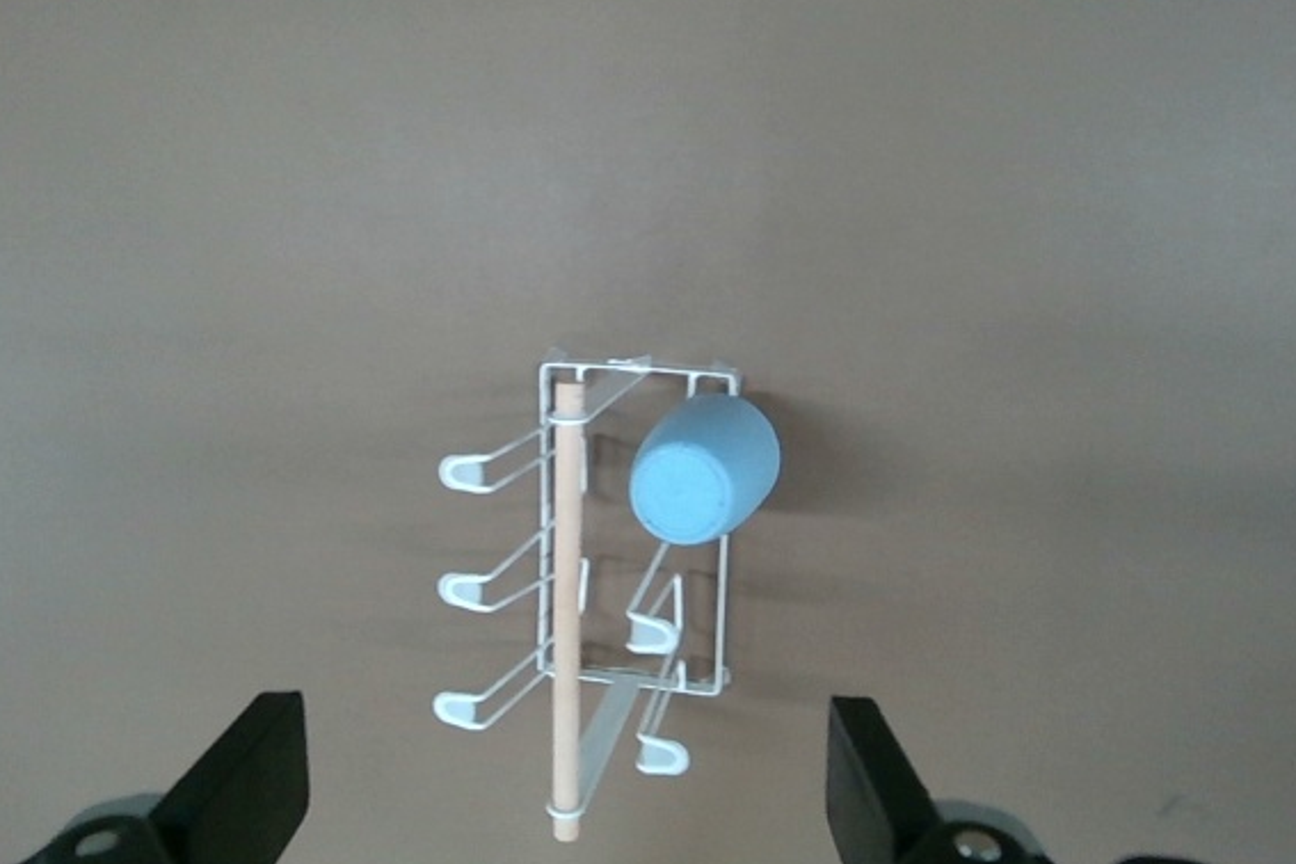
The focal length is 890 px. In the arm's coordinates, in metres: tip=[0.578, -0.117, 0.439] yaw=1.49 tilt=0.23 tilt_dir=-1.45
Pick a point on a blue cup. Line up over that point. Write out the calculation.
Blue cup: at (702, 472)
Spot straight below the gripper: (732, 460)
Gap right in the image ≈ -0.013 m
Gap up in the image ≈ -0.004 m
Image right, in the arm's axes = (cos(yaw), sin(yaw)) = (cos(1.49), sin(1.49)) = (0.081, 0.997)
Image up, in the arm's axes = (-sin(yaw), cos(yaw)) = (-0.997, 0.081)
Move = gap right × image right + gap up × image up = -0.013 × (0.081, 0.997) + (-0.004) × (-0.997, 0.081) = (0.003, -0.013) m
Goal = tip + move = (0.578, -0.117) + (0.003, -0.013) = (0.581, -0.130) m
Length of the move = √(0.003² + (-0.013)²) = 0.013 m
Lined up before the move (within 0.02 m)? 0.013 < 0.02, so yes
